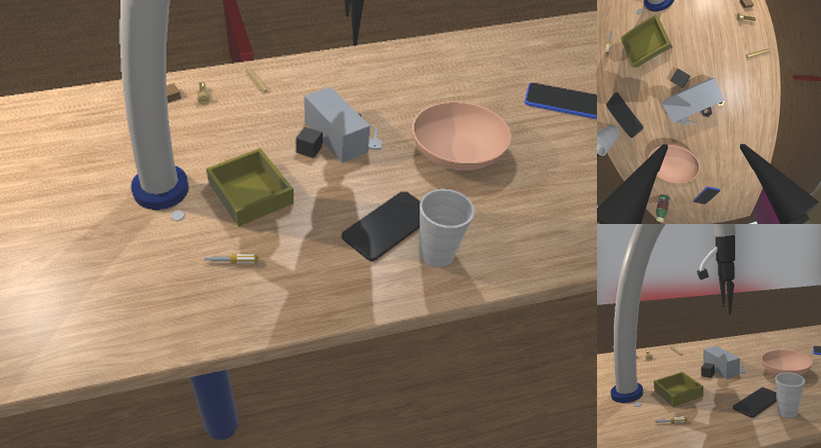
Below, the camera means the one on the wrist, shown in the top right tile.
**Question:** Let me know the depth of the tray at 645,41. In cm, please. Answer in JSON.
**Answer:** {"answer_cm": 24.0}

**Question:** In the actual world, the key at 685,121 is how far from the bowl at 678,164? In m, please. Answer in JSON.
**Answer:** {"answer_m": 0.163}

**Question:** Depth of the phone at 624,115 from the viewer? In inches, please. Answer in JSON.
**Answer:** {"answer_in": 11.2}

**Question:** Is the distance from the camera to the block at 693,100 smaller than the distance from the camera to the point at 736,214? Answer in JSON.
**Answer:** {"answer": true}

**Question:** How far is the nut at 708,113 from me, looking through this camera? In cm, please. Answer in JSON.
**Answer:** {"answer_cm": 31.3}

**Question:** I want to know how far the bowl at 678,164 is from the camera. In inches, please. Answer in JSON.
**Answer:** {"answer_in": 14.1}

